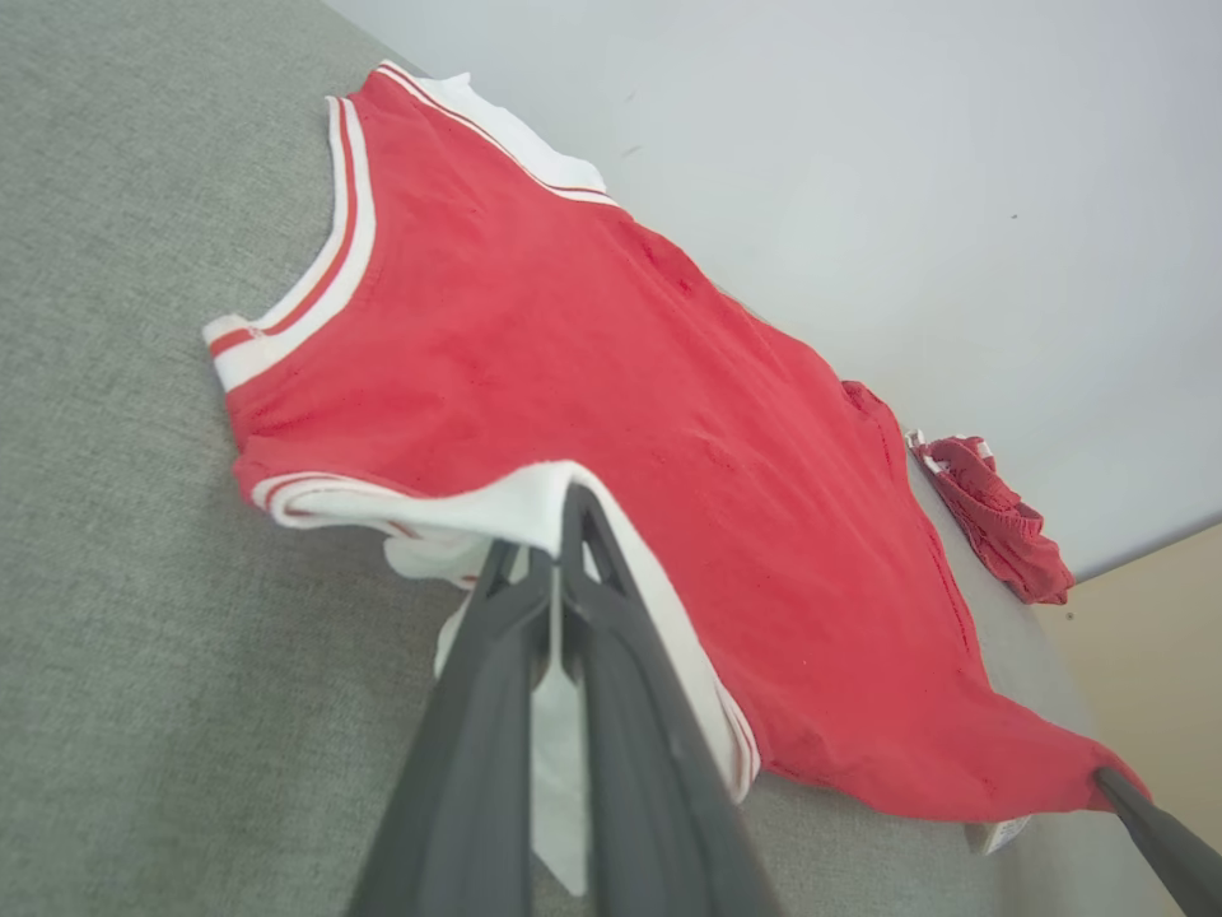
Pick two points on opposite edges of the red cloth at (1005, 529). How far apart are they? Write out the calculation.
True size ~ 16.3 cm
Endpoints: (950, 437), (1050, 603)
Size in the image = sqrt((1050 - 950)**2 + (603 - 437)**2) = 194 px
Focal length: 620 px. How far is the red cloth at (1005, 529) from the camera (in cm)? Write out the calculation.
Distance from the camera = focal length * true size / size in the image = 620 * 16.3 / 194 = 52.1 cm
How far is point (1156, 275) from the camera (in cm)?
69.9
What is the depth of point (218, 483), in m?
0.156
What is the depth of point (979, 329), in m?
0.758
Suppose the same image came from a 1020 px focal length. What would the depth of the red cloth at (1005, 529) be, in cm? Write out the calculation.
Distance from the camera = focal length * true size / size in the image = 1020 * 16.3 / 194 = 85.7 cm
